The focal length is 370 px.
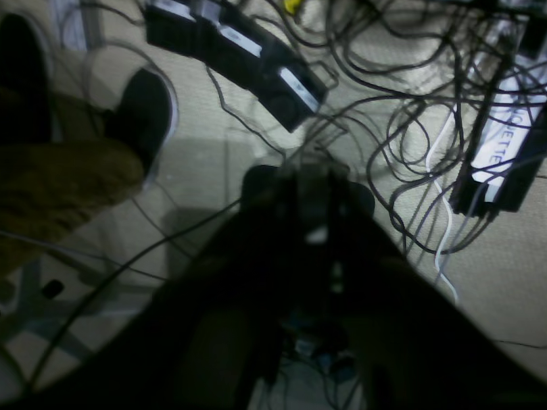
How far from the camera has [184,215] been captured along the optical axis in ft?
2.98

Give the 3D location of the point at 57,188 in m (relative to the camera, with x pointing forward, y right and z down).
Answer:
(0.608, -0.333, -0.026)

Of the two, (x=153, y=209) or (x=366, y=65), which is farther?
(x=153, y=209)

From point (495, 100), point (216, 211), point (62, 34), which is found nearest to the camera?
point (495, 100)

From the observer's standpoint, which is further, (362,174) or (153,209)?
(153,209)

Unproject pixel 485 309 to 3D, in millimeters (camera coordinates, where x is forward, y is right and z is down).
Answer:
(802, 493, 242)

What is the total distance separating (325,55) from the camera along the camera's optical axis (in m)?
0.67

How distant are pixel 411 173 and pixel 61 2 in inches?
27.77

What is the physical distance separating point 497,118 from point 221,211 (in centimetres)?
60.0

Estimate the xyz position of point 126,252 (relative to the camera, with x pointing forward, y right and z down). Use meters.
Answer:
(1.010, -0.384, 0.127)

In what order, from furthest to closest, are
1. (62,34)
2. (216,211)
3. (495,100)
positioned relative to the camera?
(216,211) > (62,34) > (495,100)

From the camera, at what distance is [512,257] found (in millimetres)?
732

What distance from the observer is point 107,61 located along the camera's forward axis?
2.505ft

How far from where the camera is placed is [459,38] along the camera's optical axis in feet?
1.91

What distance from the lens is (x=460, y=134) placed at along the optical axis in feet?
2.12

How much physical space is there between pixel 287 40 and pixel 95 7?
1.203 ft

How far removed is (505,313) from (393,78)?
1.943ft

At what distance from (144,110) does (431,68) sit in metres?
0.56

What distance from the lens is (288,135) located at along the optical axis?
2.426ft

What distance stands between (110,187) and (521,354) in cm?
98.2

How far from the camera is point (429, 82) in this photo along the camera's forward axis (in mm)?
626

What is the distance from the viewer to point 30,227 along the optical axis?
56.0 cm
